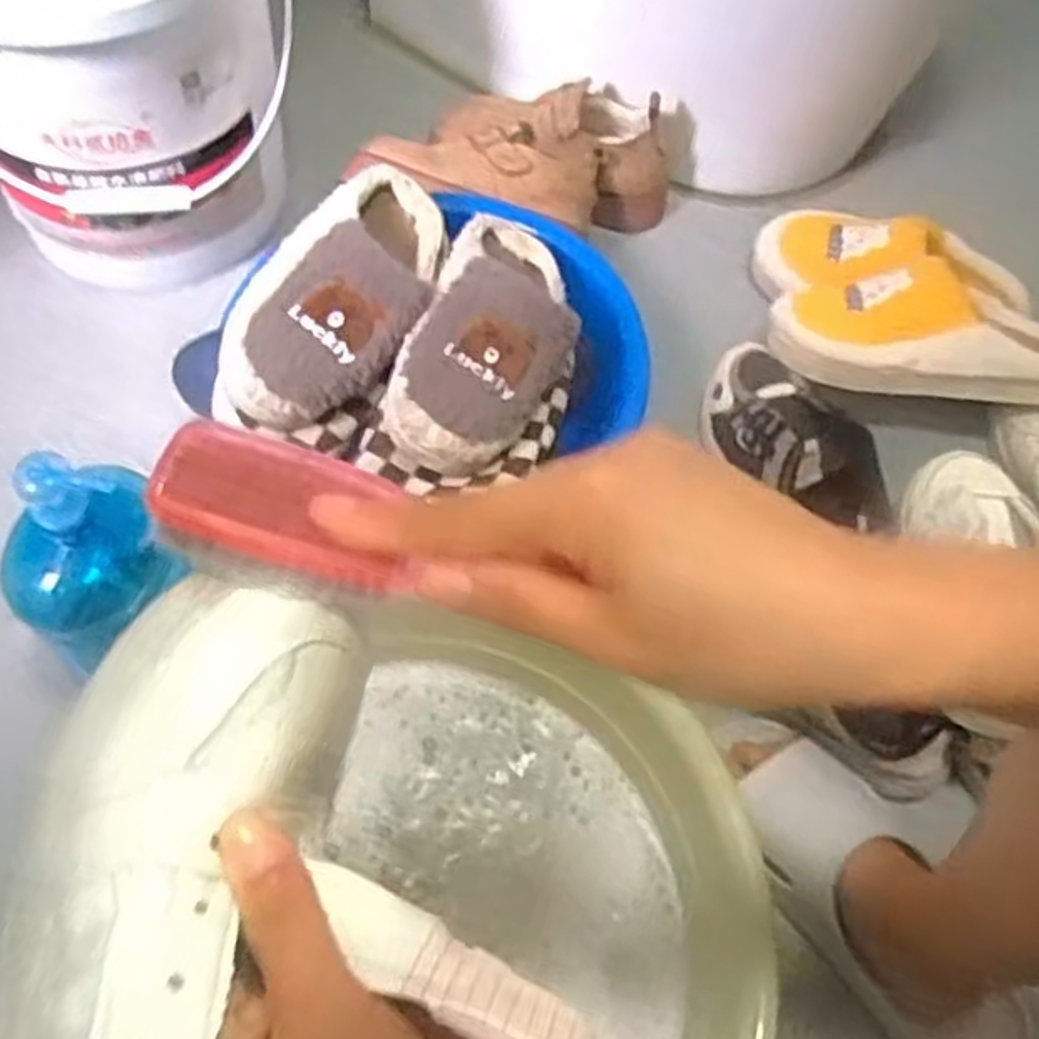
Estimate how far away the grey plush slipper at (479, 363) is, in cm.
78.6
